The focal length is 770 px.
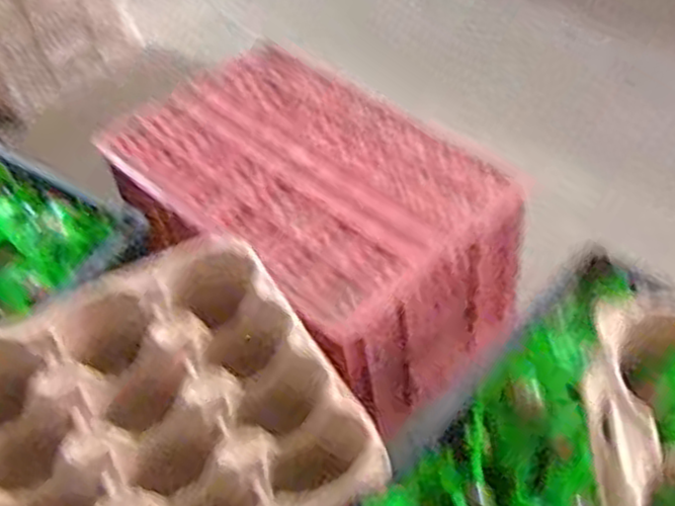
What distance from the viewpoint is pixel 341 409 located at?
0.623m

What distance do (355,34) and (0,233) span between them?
1.271 meters

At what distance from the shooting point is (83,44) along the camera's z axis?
1.400 metres

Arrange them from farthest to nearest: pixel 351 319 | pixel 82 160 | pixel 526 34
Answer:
pixel 526 34 > pixel 82 160 > pixel 351 319

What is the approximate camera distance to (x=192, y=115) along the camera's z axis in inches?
38.68

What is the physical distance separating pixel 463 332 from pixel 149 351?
1.315 feet

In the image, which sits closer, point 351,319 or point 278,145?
point 351,319

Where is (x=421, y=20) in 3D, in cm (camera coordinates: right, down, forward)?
(21.1, -57.9, 197.3)

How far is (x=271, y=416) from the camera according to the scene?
0.639 meters

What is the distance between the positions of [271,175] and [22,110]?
70.4 cm

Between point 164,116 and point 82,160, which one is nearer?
point 164,116

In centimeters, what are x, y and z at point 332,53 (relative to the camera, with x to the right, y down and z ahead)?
(-1.2, -49.8, 197.2)

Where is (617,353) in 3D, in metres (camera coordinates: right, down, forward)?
(0.177, 0.064, 0.479)

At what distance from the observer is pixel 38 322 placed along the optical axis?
2.172ft

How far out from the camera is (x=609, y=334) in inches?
19.34

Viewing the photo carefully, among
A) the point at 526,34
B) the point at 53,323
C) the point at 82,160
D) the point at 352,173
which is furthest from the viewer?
the point at 526,34

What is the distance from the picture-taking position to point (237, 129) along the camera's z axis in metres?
0.973

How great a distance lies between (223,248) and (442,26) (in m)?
1.446

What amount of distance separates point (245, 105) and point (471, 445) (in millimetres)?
529

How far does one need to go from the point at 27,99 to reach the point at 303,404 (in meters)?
1.003

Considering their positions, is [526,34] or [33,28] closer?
[33,28]

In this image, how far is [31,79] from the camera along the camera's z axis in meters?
1.391

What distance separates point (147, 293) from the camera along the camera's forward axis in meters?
0.680
